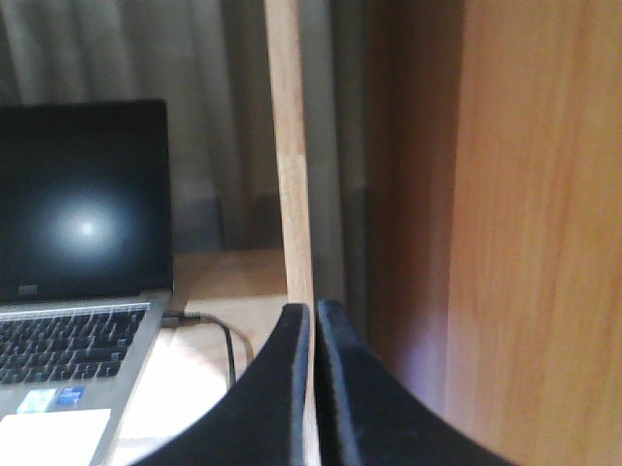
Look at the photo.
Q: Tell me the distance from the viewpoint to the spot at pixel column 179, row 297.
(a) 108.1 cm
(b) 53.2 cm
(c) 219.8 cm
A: (b)
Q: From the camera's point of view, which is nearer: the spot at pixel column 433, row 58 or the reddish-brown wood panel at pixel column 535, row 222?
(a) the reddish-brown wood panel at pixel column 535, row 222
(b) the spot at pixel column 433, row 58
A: (a)
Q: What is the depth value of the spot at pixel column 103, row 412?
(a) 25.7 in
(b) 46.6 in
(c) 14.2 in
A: (c)
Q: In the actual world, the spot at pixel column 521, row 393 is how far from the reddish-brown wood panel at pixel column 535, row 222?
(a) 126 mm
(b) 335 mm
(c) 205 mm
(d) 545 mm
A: (a)
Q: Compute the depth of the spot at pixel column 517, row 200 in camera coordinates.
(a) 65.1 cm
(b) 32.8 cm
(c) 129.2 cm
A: (b)
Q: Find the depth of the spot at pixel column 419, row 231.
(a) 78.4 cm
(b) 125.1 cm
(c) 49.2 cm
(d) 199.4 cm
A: (c)
